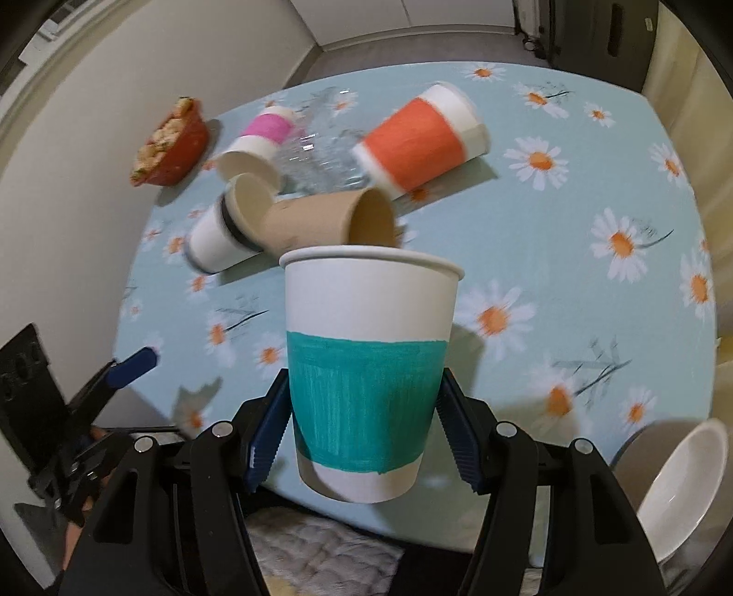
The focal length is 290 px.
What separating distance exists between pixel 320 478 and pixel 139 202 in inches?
32.81

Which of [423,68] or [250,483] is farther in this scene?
[423,68]

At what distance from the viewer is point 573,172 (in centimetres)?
18.0

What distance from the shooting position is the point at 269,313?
9.59 inches

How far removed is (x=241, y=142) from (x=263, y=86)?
1037mm

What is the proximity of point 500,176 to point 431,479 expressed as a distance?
0.241m

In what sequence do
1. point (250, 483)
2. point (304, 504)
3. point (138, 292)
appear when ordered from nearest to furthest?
point (250, 483) < point (304, 504) < point (138, 292)

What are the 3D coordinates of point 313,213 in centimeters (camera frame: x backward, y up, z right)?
(-17.6, 5.5, -3.4)

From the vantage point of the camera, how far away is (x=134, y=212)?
55.0 cm

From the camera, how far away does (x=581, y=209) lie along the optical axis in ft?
0.564

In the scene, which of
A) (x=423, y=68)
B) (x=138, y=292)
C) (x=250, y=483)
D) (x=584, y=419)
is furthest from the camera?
(x=138, y=292)

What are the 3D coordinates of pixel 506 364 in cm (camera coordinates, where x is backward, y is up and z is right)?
(-17.0, -4.4, 9.4)

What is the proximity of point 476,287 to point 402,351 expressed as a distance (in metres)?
0.127

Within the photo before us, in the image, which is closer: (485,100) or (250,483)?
(250,483)

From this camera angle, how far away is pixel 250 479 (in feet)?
0.199

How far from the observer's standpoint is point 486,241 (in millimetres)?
195

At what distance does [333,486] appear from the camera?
0.088m

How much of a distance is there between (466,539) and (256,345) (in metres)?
0.241

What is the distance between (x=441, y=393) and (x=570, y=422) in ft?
0.413

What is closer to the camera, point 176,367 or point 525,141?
point 525,141

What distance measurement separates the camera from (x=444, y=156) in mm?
181

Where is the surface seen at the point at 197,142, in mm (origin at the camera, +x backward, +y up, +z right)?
(-351, 257, -273)

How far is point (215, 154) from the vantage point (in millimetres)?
360
